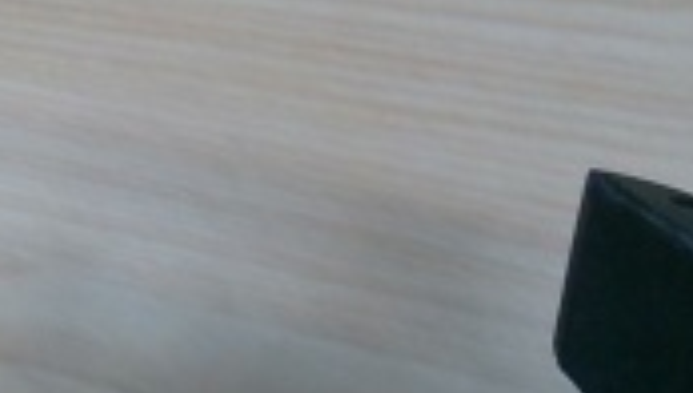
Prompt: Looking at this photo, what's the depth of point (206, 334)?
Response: about 139 millimetres

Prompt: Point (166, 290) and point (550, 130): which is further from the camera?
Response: point (550, 130)

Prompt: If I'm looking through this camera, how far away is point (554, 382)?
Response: about 141 millimetres

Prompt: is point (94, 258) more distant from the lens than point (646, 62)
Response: no

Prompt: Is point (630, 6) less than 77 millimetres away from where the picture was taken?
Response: no

